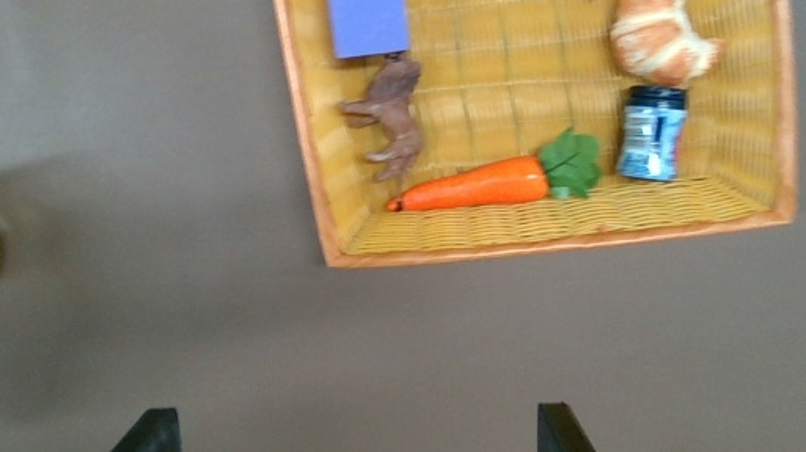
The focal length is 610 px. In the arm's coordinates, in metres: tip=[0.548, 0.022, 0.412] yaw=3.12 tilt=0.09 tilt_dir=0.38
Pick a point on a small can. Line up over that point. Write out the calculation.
Small can: at (652, 134)
Where the gripper would land: (422, 194)
Offset right in the image ≈ 0.193 m
Offset up in the image ≈ 0.055 m
Image right, in the arm's axes = (cos(yaw), sin(yaw)) = (cos(3.12), sin(3.12)) = (-1.000, 0.022)
Image up, in the arm's axes = (-sin(yaw), cos(yaw)) = (-0.022, -1.000)
Move = offset right * image right + offset up * image up = 0.193 * (-1.000, 0.022) + 0.055 * (-0.022, -1.000) = (-0.194, -0.051) m
New position = tip + move = (0.548, 0.022) + (-0.194, -0.051) = (0.354, -0.029) m
Length of the move = sqrt((-0.194)^2 + (-0.051)^2) = 0.201 m
Lined up to begin with (within 0.02 m)? 0.201 >= 0.02, so no
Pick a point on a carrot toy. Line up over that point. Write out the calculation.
Carrot toy: at (476, 187)
Where the gripper would land: (422, 194)
Offset right in the image ≈ 0.049 m
Offset up in the image ≈ 0.007 m
Image right, in the arm's axes = (cos(yaw), sin(yaw)) = (cos(3.12), sin(3.12)) = (-1.000, 0.022)
Image up, in the arm's axes = (-sin(yaw), cos(yaw)) = (-0.022, -1.000)
Move = offset right * image right + offset up * image up = 0.049 * (-1.000, 0.022) + 0.007 * (-0.022, -1.000) = (-0.049, -0.006) m
New position = tip + move = (0.548, 0.022) + (-0.049, -0.006) = (0.499, 0.016) m
Length of the move = sqrt((-0.049)^2 + (-0.006)^2) = 0.049 m
Lined up to begin with (within 0.02 m)? 0.049 >= 0.02, so no
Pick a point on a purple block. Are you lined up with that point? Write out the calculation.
Purple block: at (368, 13)
Where the gripper would land: (422, 194)
Offset right in the image ≈ -0.039 m
Offset up in the image ≈ 0.152 m
Image right, in the arm's axes = (cos(yaw), sin(yaw)) = (cos(3.12), sin(3.12)) = (-1.000, 0.022)
Image up, in the arm's axes = (-sin(yaw), cos(yaw)) = (-0.022, -1.000)
Move = offset right * image right + offset up * image up = -0.039 * (-1.000, 0.022) + 0.152 * (-0.022, -1.000) = (0.036, -0.153) m
New position = tip + move = (0.548, 0.022) + (0.036, -0.153) = (0.584, -0.131) m
Length of the move = sqrt(0.036^2 + (-0.153)^2) = 0.157 m
Lined up (within 0.02 m)? 0.157 >= 0.02, so no
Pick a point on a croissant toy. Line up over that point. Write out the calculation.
Croissant toy: at (663, 27)
Where the gripper would land: (422, 194)
Offset right in the image ≈ 0.196 m
Offset up in the image ≈ 0.140 m
Image right, in the arm's axes = (cos(yaw), sin(yaw)) = (cos(3.12), sin(3.12)) = (-1.000, 0.022)
Image up, in the arm's axes = (-sin(yaw), cos(yaw)) = (-0.022, -1.000)
Move = offset right * image right + offset up * image up = 0.196 * (-1.000, 0.022) + 0.140 * (-0.022, -1.000) = (-0.199, -0.136) m
New position = tip + move = (0.548, 0.022) + (-0.199, -0.136) = (0.349, -0.114) m
Length of the move = sqrt((-0.199)^2 + (-0.136)^2) = 0.241 m
Lined up to begin with (within 0.02 m)? 0.241 >= 0.02, so no
